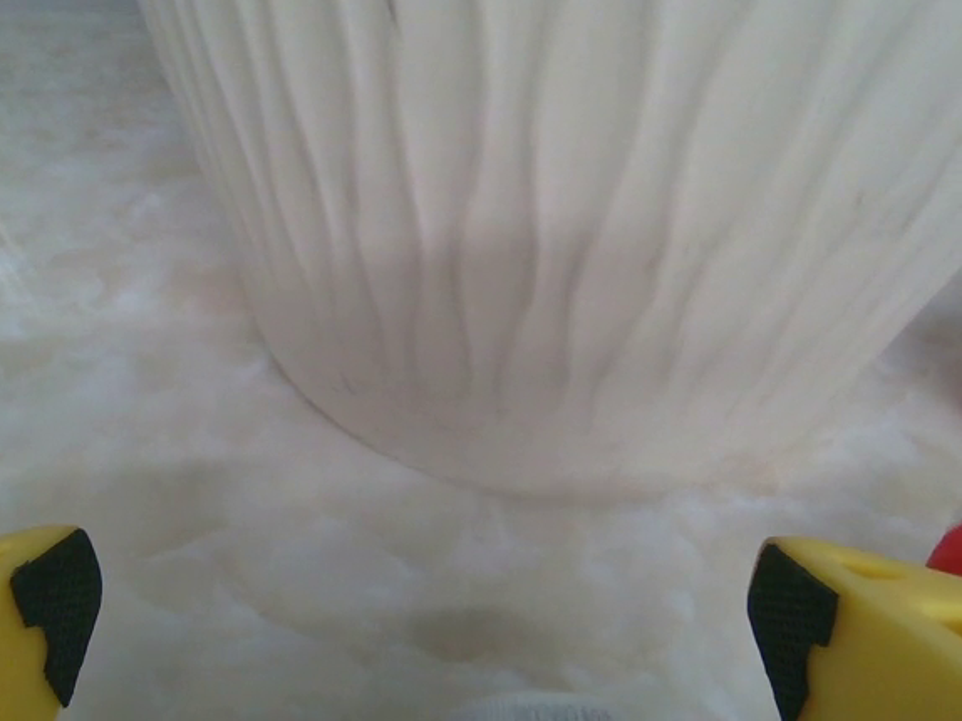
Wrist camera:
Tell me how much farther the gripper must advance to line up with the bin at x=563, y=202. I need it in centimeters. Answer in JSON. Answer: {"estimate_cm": 2.7}
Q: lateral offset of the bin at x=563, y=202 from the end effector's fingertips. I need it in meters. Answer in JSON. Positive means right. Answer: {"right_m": 0.021}
